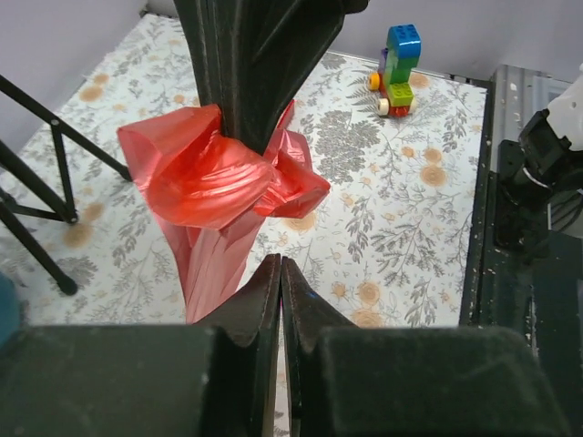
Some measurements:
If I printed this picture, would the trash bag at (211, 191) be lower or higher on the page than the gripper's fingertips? higher
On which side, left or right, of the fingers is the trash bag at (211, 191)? left
